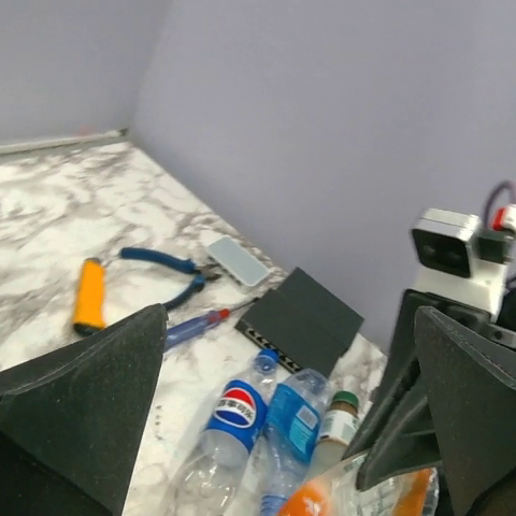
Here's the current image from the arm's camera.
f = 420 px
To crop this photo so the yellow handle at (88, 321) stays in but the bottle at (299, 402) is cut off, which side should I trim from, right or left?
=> right
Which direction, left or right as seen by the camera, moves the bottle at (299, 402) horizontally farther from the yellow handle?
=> right
